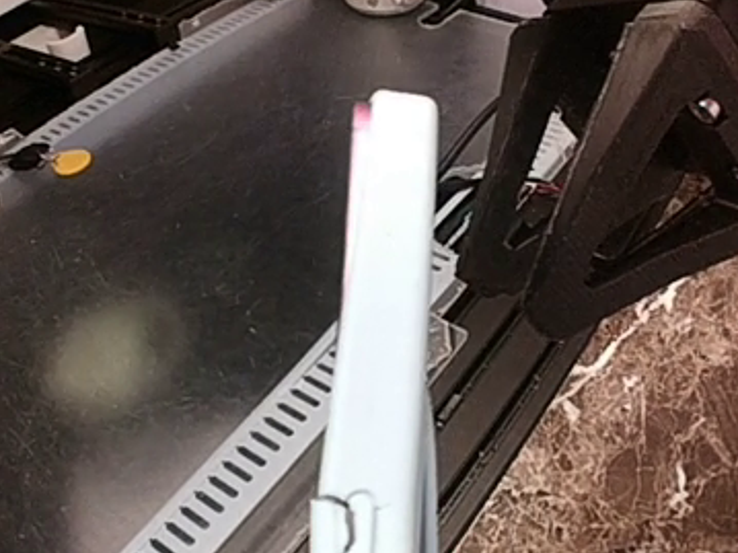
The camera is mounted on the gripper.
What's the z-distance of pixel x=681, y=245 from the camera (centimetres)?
About 15.8 centimetres.
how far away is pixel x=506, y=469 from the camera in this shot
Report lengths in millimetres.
About 337 millimetres.
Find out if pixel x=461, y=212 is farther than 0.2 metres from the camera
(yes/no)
Yes.
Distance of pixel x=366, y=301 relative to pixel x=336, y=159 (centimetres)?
About 43.3 centimetres.
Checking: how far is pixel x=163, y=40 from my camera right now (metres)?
About 0.675 metres.
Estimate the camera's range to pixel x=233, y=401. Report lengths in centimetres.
About 36.9 centimetres.
